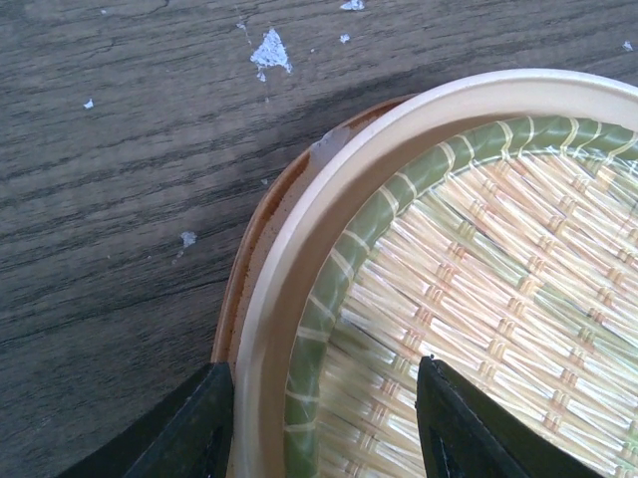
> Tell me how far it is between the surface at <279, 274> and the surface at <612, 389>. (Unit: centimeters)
around 12.1 cm
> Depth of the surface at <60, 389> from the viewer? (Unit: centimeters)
around 11.7 cm
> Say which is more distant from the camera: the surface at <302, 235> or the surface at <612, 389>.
the surface at <612, 389>
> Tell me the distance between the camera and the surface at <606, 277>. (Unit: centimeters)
around 13.5 cm
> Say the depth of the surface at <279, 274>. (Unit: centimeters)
around 10.0 cm
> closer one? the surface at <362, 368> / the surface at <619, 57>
the surface at <362, 368>
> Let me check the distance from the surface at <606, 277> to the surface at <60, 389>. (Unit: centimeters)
around 18.3 cm
